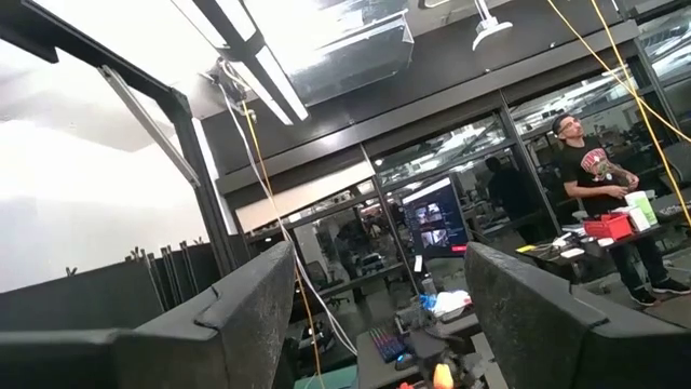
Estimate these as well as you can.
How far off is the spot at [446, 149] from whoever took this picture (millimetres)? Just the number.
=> 3769
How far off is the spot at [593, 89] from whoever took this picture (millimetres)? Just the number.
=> 3695
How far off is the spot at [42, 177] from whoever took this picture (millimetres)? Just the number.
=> 2547
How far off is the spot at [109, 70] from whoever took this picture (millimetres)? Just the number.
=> 626
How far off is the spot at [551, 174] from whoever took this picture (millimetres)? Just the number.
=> 3649
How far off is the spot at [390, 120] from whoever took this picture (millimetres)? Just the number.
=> 3613
